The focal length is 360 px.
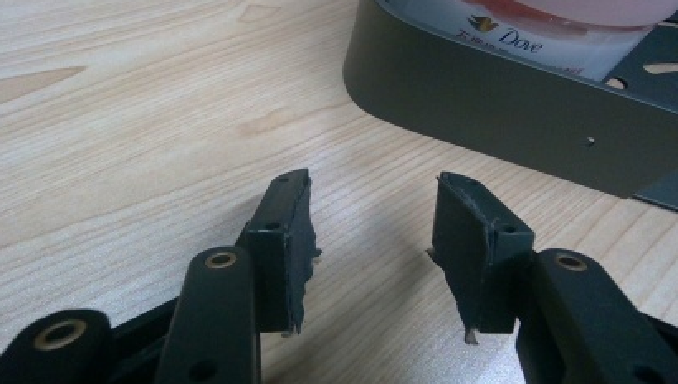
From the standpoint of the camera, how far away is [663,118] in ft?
0.344

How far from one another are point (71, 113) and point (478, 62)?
0.432ft

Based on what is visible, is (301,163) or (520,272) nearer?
(520,272)

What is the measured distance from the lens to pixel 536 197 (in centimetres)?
13.3

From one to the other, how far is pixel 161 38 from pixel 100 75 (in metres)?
0.028

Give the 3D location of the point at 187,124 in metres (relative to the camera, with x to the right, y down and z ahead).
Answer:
(-0.052, -0.023, 0.123)

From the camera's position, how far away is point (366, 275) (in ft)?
0.351

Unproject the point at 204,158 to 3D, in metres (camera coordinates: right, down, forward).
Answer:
(-0.044, -0.011, 0.118)

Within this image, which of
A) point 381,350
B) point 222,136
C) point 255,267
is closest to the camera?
point 255,267

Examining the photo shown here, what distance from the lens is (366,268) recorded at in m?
0.108

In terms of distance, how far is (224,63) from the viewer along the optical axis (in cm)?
14.1

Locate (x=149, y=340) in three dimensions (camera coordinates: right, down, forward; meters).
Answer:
(-0.033, 0.025, 0.061)

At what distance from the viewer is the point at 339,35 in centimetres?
16.2

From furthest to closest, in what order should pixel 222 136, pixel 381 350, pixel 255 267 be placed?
pixel 222 136
pixel 381 350
pixel 255 267

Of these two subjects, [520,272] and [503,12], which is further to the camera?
[503,12]

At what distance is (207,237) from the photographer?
0.343 feet

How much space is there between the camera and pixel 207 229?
10.6 centimetres

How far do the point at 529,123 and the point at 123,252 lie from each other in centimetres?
13.2

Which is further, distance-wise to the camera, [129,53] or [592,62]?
[129,53]

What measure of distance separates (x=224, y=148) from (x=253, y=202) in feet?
0.077

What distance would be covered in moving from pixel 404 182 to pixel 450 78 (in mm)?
37

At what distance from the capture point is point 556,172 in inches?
5.38

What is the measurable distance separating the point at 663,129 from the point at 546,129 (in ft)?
0.103
